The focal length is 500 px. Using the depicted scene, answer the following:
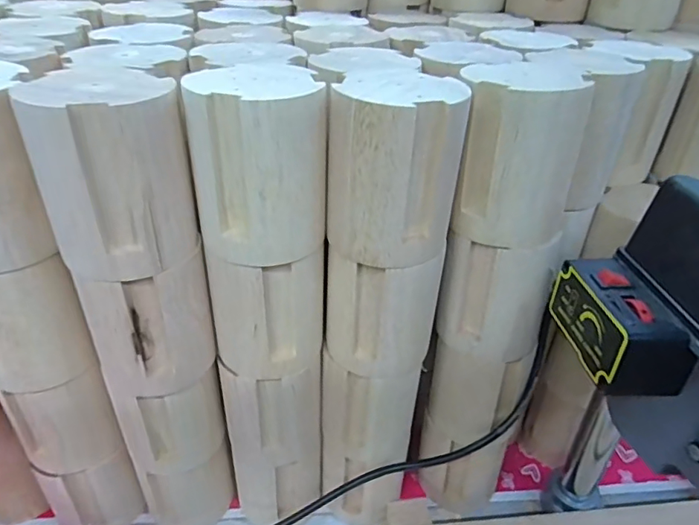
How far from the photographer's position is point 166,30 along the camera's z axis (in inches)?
16.08

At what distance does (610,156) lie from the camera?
36.4 cm

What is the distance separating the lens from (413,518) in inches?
17.61

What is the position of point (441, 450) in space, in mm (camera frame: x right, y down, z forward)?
(82, 167, 442)

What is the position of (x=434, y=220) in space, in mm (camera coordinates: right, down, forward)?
(52, -26, 305)

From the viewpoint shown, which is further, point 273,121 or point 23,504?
point 23,504

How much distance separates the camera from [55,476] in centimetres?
39.5

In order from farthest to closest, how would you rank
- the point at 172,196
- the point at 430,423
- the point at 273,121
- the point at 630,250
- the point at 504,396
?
the point at 430,423, the point at 504,396, the point at 630,250, the point at 172,196, the point at 273,121

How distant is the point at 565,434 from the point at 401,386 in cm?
23.6

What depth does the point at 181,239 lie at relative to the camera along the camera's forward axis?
29.7 centimetres

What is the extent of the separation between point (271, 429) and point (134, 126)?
0.248 meters

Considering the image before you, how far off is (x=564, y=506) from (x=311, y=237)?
368 mm

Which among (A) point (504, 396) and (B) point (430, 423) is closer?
(A) point (504, 396)

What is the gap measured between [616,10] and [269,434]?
48.8 centimetres

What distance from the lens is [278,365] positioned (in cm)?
34.9

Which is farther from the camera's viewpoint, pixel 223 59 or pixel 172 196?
pixel 223 59

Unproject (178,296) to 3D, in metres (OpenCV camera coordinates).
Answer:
(-0.106, 0.021, 0.308)

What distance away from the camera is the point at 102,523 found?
439mm

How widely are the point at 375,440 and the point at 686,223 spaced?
26.6cm

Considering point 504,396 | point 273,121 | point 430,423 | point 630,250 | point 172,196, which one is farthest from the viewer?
point 430,423

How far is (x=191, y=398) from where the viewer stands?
0.367 metres

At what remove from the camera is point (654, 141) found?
0.406 meters

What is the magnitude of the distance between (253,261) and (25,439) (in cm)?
25.2
